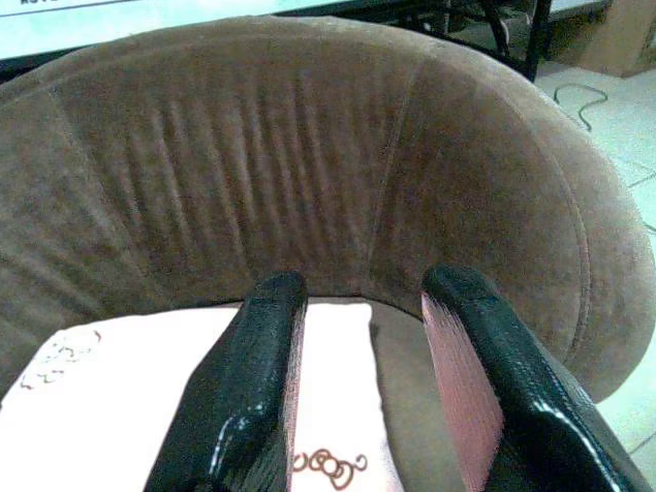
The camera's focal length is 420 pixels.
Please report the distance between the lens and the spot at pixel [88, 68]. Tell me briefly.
It's 21.2 in away.

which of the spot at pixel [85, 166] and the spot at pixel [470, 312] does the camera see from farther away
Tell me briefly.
The spot at pixel [85, 166] lies farther out.

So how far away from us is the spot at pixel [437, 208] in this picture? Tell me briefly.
Roughly 19.5 in.

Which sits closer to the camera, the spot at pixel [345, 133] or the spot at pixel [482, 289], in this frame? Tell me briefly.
The spot at pixel [482, 289] sits closer.

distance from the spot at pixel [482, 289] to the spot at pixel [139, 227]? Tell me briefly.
Looks like 22.1 in.

